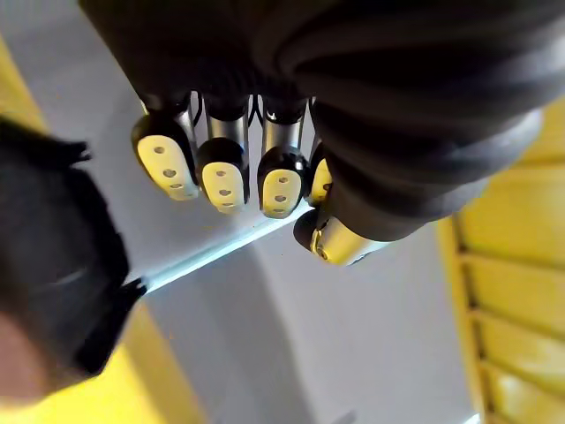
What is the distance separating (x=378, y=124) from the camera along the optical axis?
6.3cm

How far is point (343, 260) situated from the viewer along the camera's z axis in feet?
0.436

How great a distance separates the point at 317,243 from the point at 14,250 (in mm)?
174

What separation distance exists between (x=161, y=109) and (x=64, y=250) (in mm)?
140

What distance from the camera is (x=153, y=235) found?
26.58 inches

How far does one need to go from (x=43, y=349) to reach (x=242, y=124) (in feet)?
0.493

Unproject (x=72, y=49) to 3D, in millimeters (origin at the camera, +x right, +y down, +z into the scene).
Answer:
(-466, -373, 572)

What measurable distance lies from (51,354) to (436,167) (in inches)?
7.39

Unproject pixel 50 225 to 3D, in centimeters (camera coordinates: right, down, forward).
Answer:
(-15.7, 0.2, 17.6)

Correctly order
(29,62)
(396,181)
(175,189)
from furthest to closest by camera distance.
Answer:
(29,62), (175,189), (396,181)

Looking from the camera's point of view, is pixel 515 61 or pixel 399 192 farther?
pixel 399 192

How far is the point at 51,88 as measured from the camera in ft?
1.855

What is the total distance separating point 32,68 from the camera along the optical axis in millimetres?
548

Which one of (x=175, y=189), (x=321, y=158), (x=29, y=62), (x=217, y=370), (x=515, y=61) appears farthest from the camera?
(x=217, y=370)

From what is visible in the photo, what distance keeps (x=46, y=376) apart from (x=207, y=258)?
0.609 meters

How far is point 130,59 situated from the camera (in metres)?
0.079

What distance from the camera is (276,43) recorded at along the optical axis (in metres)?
0.062

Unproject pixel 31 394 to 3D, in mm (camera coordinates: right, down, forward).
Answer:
(-130, 88, 133)

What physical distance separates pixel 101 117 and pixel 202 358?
657 mm

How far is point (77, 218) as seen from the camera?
0.665 ft

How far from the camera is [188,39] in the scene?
0.233 feet

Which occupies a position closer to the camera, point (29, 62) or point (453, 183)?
point (453, 183)
